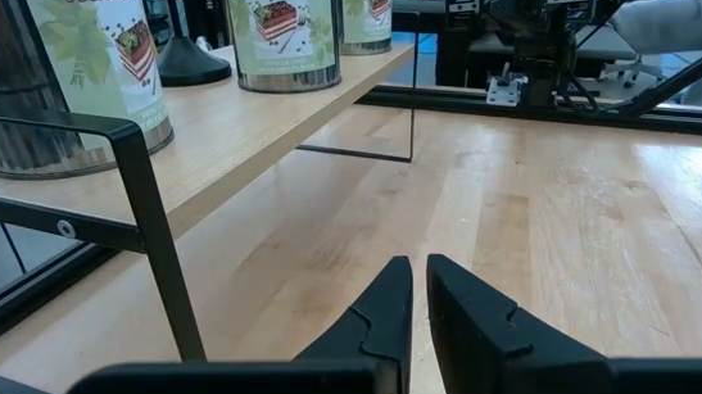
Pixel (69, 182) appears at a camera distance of 16.8 cm.
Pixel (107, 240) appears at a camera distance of 14.5 cm.
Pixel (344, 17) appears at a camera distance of 39.0 cm.
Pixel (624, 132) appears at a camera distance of 60.3 cm.
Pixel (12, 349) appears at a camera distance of 28.4 cm.
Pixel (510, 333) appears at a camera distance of 6.3 cm.
